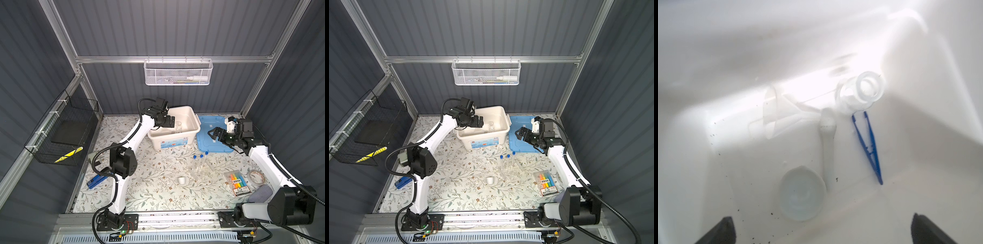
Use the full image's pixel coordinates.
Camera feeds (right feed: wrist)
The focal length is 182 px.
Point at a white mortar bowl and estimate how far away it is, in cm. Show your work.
Pixel: (801, 196)
Endpoints: (778, 188), (824, 200)
Apparent span = sqrt((824 - 778)^2 + (200 - 188)^2) = 48 px
Real span: about 6.8 cm
Depth = focal length * real span / apparent span = 182 * 6.8 / 48 = 25.8 cm
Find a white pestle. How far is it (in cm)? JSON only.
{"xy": [828, 143], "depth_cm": 27.3}
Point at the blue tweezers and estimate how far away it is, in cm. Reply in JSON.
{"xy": [876, 164], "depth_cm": 28.3}
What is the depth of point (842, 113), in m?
0.285
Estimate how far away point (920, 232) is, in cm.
8.7
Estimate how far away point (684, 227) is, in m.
0.150
